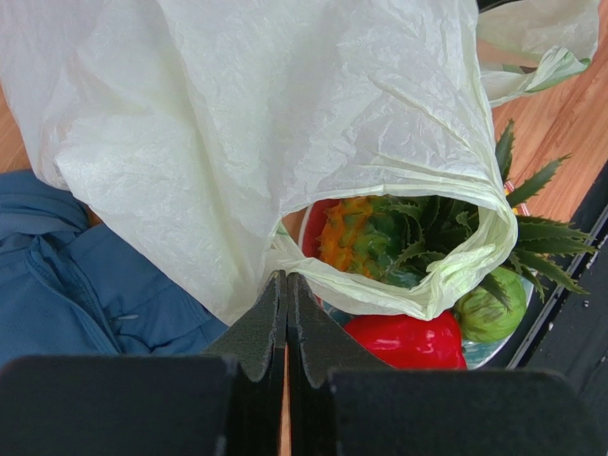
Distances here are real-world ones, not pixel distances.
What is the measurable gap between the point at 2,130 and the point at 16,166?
3.3 centimetres

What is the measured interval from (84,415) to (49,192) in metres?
0.334

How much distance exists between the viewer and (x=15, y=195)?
0.288 metres

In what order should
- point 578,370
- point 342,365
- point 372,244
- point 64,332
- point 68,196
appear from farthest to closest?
point 578,370
point 68,196
point 64,332
point 372,244
point 342,365

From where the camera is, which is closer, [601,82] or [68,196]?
[68,196]

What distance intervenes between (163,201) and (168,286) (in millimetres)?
175

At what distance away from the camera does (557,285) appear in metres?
0.418

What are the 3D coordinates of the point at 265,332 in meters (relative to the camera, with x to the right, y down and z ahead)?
(-0.009, 0.023, 0.091)

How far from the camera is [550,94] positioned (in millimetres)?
414

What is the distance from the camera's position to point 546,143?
0.413 meters

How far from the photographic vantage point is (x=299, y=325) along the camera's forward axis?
0.095 meters

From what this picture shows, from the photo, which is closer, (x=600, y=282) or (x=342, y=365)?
(x=342, y=365)

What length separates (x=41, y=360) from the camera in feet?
0.106

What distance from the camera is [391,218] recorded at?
26.8 cm

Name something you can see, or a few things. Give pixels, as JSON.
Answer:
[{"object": "film", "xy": [241, 142]}]

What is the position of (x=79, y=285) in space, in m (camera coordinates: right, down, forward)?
(-0.171, 0.043, 0.304)

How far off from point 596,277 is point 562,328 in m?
0.062

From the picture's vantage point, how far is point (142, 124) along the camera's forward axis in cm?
16.4
